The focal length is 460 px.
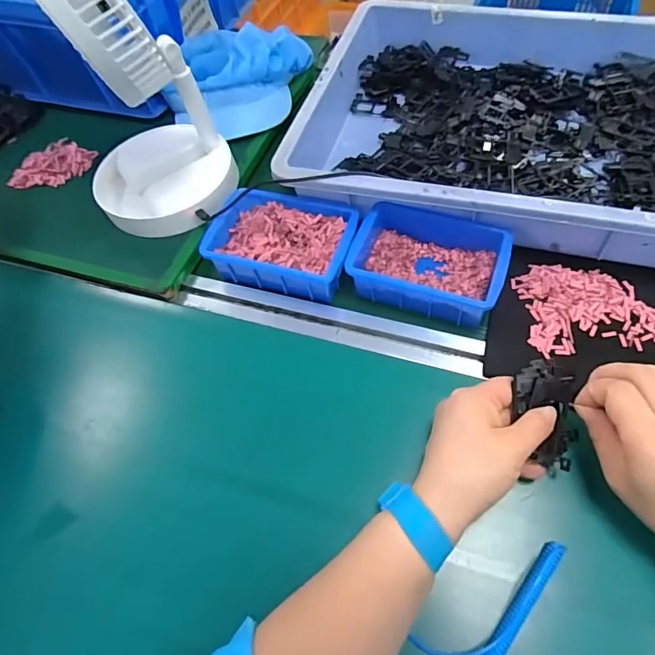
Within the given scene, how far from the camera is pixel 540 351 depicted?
1.329 feet

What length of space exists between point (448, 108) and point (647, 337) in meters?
0.345

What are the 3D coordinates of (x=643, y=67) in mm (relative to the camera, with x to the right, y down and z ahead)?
(411, -338, 537)

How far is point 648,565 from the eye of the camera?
329 millimetres

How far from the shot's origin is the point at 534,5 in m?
1.399

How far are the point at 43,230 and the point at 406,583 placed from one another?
0.518 metres

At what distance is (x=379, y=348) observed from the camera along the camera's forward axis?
0.459 meters

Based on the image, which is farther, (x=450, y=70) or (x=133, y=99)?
(x=450, y=70)

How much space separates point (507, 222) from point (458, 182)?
0.088 metres

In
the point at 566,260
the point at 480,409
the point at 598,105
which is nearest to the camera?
the point at 480,409

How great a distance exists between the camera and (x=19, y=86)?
24.92 inches

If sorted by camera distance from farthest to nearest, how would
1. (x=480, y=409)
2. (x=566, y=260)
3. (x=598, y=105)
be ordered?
(x=598, y=105), (x=566, y=260), (x=480, y=409)

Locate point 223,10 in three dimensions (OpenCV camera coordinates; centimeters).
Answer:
(-15.3, -47.3, 66.3)

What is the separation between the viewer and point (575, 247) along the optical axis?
0.439 m

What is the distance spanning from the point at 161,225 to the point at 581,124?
1.682ft

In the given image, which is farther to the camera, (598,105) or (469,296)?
(598,105)

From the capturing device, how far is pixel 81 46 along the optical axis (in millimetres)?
333

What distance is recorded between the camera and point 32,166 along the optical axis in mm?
572

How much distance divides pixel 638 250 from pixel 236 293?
16.11 inches

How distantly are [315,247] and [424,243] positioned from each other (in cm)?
11.8

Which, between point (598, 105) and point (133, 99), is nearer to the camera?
point (133, 99)

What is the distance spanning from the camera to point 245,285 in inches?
19.87

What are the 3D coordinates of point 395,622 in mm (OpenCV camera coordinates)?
(43, 177, 291)
